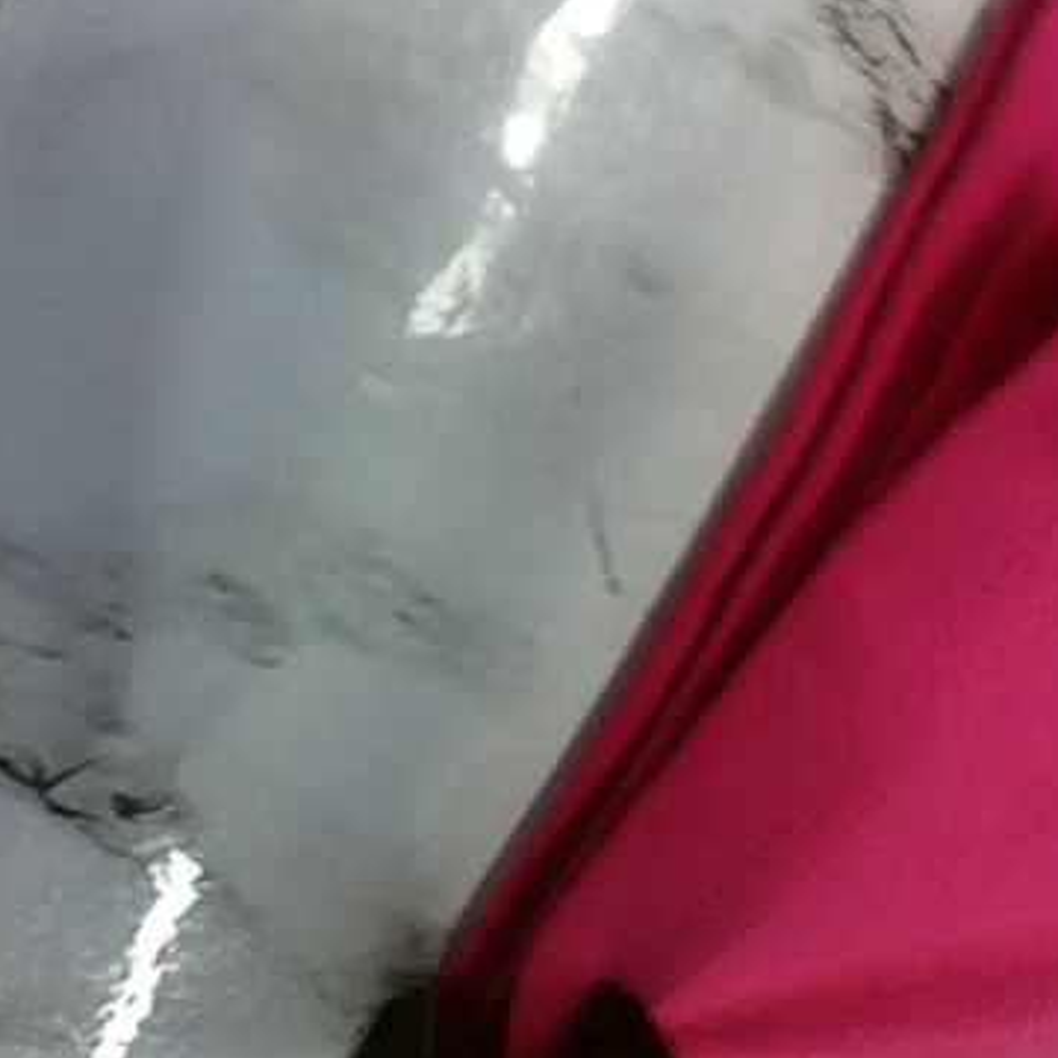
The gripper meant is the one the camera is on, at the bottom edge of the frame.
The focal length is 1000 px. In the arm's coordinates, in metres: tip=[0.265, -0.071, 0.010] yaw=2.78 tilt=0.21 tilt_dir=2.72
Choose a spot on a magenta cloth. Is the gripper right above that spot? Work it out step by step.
Magenta cloth: at (1000, 791)
Spot straight below the gripper: (514, 1041)
Error right in the picture ≈ 0.054 m
Error up in the picture ≈ 0.021 m
Picture right, in the arm's axes = (cos(yaw), sin(yaw)) = (cos(2.78), sin(2.78)) = (-0.935, 0.354)
Picture up, in the arm's axes = (-sin(yaw), cos(yaw)) = (-0.354, -0.935)
Move = error right × picture right + error up × picture up = 0.054 × (-0.935, 0.354) + 0.021 × (-0.354, -0.935) = (-0.058, -0.001) m
Target = tip + move = (0.265, -0.071) + (-0.058, -0.001) = (0.207, -0.072) m
Distance to move = √((-0.058)² + (-0.001)²) = 0.058 m
Lined up (within 0.02 m)? 0.058 ≥ 0.02, so no
